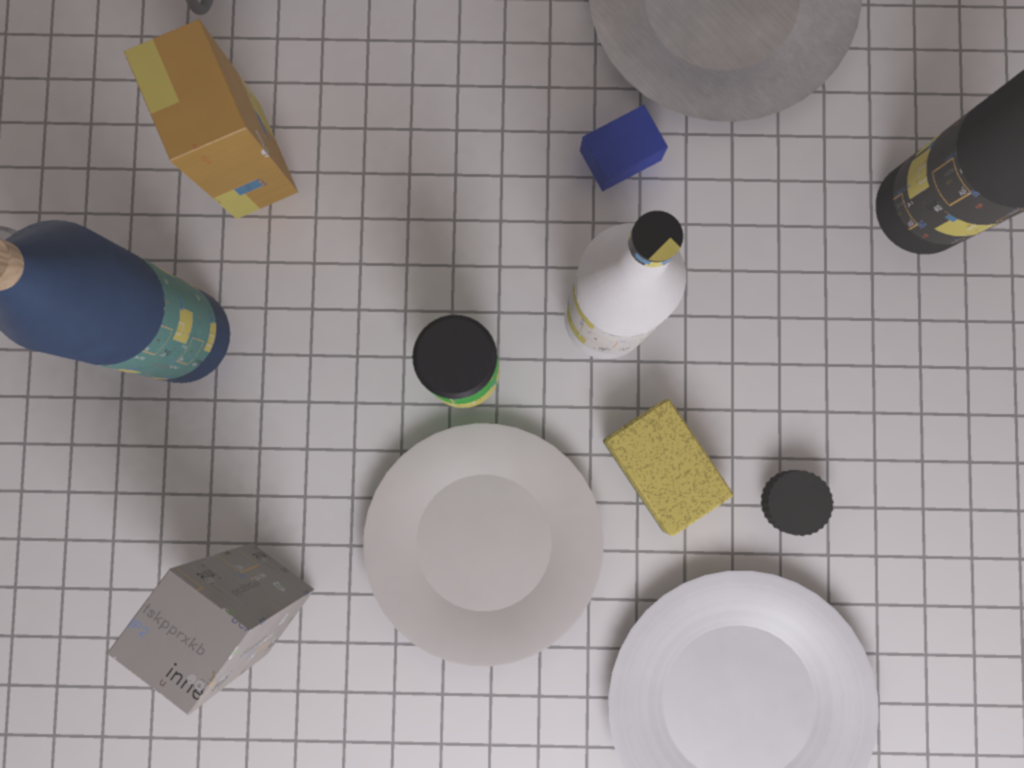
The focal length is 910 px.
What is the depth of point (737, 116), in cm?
82.8
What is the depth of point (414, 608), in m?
0.795
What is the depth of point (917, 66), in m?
0.847
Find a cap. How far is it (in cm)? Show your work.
Position in the image: (797, 502)
Edges: (760, 503), (833, 503)
Span in the image = 833 − 760 = 73 px
Real span ≈ 6.2 cm
Distance = focal length × real span / span in the image = 910 × 6.2 / 73 = 77.3 cm
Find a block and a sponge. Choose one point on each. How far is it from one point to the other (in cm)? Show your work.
Block: at (623, 147), depth ≈ 80.2 cm
Sponge: at (668, 467), depth ≈ 77.6 cm
Gap across the image ≈ 28.1 cm
Depth gap = 80.2 − 77.6 = 2.6 cm
Distance = √(gap across the image² + depth gap²) = √(28.1² + 2.6²) = 28.2 cm
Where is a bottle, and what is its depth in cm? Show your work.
Position in the image: (626, 285)
Edges: (588, 245), (663, 320)
Span in the image = √((663 − 588)² + (320 − 245)²) = 106 px
Real span ≈ 7.3 cm
Distance = focal length × real span / span in the image = 910 × 7.3 / 106 = 62.7 cm
